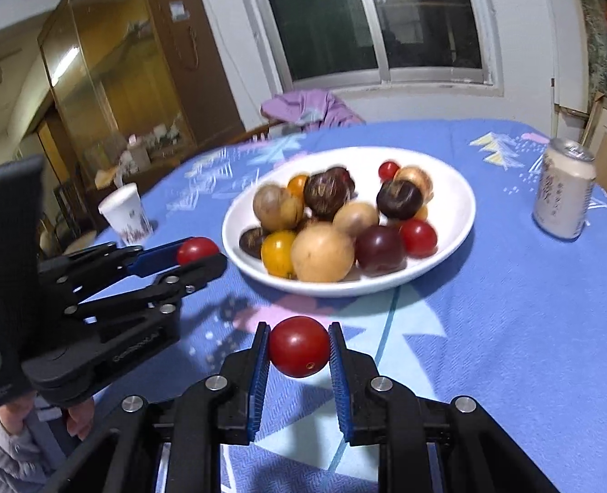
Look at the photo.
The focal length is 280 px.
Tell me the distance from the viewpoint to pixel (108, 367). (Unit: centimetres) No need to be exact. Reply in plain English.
From the lens, pixel (108, 367) is about 9 cm away.

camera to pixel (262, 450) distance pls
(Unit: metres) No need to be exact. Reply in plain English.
Looking through the camera, pixel (262, 450) is about 0.13 m away.

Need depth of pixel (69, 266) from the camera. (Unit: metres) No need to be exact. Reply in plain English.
From the viewpoint of this photo, pixel (69, 266) is 0.14 m away.

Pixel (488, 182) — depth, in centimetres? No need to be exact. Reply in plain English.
Along the camera's viewing axis, pixel (488, 182) is 30 cm out.

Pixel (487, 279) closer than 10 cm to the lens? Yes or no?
no

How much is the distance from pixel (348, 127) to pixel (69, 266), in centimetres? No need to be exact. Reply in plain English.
Straight-line distance, pixel (348, 127) to pixel (69, 266): 54 cm.

